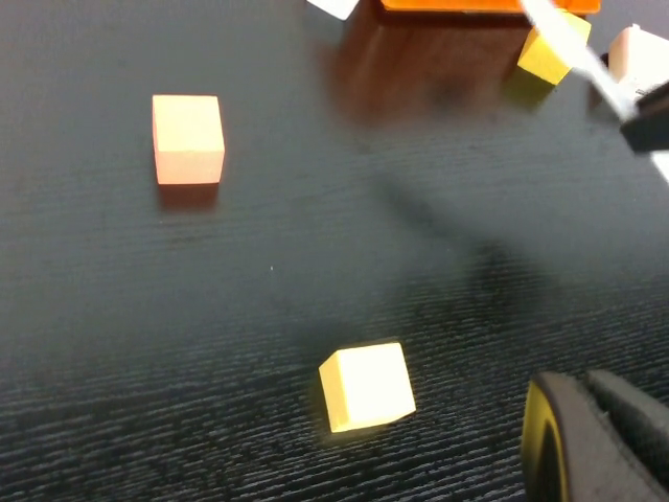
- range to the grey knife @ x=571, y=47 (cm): 36
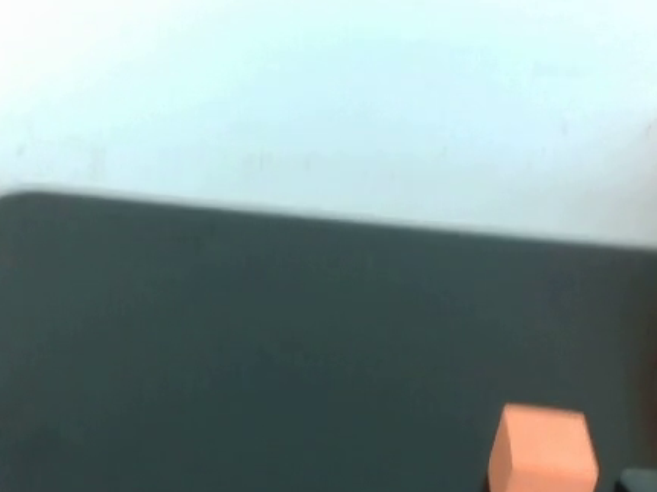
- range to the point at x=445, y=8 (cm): 58
